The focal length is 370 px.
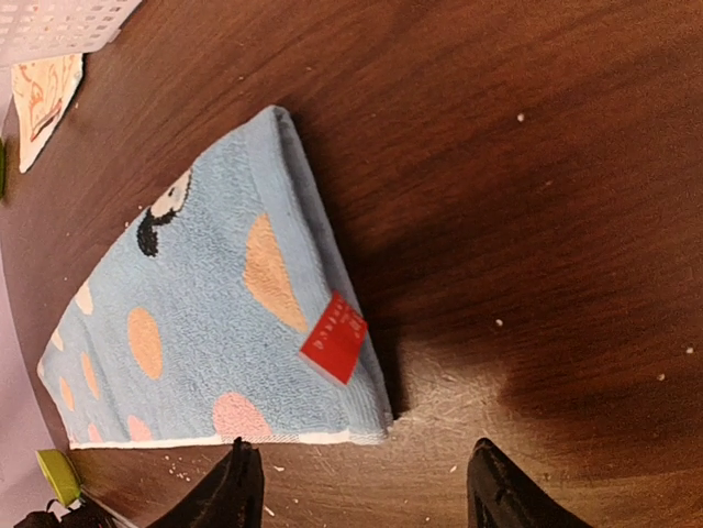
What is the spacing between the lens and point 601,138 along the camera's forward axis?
83 millimetres

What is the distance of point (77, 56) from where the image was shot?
229mm

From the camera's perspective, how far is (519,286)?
100mm

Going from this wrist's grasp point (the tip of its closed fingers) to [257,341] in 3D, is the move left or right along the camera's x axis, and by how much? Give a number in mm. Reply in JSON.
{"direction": "left", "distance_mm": 40}

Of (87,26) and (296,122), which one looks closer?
(296,122)

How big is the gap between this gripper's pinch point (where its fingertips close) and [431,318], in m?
0.048

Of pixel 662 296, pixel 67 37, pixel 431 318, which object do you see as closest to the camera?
pixel 662 296

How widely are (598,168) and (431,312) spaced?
0.066m

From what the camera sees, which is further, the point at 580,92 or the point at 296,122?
the point at 296,122

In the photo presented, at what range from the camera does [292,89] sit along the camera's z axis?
0.423 feet

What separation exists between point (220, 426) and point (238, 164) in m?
0.126

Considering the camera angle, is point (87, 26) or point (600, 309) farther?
point (87, 26)

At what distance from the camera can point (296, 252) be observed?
0.118 meters

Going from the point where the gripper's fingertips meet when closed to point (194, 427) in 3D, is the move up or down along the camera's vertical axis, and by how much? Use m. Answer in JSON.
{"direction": "down", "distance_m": 0.036}

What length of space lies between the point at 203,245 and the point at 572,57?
145 mm

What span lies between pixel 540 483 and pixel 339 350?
0.279 feet

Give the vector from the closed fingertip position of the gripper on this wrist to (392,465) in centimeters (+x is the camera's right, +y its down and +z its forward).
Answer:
(1.2, 2.4, 3.6)

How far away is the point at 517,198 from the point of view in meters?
0.097

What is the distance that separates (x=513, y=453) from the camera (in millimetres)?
105

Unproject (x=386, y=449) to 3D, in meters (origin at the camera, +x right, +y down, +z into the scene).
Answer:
(0.011, 0.071, 0.129)

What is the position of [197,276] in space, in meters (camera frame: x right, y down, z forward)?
(-0.068, 0.006, 0.149)

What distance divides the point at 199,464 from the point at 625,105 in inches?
10.71

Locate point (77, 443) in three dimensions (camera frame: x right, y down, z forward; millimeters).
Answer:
(-358, 233, 343)

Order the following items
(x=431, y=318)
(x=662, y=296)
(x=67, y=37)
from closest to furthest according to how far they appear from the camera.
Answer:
1. (x=662, y=296)
2. (x=431, y=318)
3. (x=67, y=37)

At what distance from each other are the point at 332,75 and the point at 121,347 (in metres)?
0.211

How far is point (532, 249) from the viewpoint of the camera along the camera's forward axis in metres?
0.097

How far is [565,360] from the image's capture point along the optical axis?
0.095 metres
